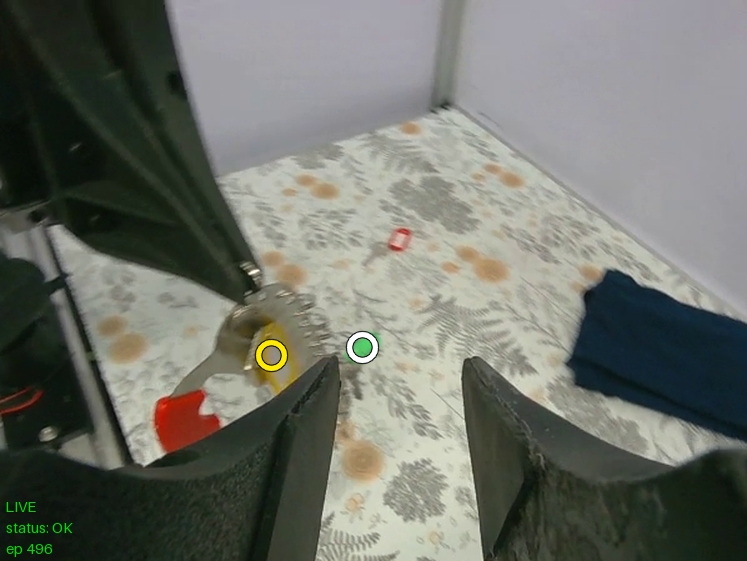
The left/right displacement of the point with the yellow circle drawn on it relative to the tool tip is 2 inches left.
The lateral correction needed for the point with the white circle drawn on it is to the left.
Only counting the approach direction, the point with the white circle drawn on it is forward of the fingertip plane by 9 inches.
